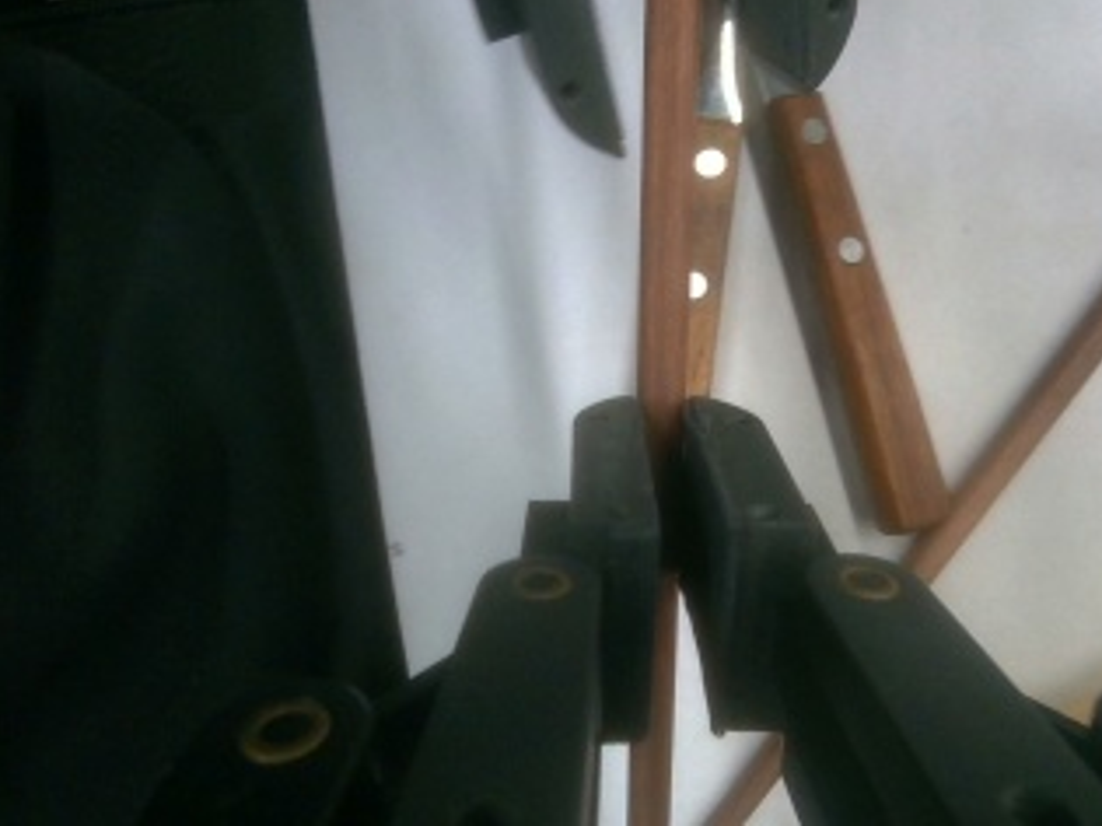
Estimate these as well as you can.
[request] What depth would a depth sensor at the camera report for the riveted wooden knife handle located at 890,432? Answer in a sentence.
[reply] Seen from the camera, the riveted wooden knife handle located at 890,432 lies at a depth of 6.4 inches.
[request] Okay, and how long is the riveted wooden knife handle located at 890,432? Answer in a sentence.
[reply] The span of the riveted wooden knife handle located at 890,432 along its longest direction is 3.8 inches.
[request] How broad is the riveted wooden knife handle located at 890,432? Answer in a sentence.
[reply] The breadth of the riveted wooden knife handle located at 890,432 is about 0.5 inches.
